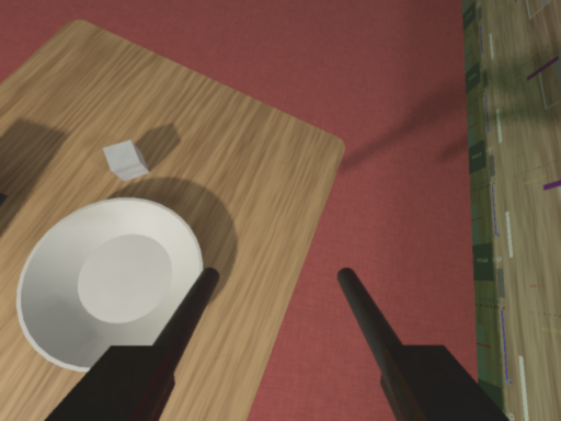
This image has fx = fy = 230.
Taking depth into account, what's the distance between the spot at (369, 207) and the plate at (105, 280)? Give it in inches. 12.1
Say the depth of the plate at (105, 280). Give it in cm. 22.7
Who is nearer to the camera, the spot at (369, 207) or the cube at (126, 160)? cube at (126, 160)
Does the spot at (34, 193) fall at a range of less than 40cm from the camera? Yes.
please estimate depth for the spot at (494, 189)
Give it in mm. 416
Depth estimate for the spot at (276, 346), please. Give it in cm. 23.9
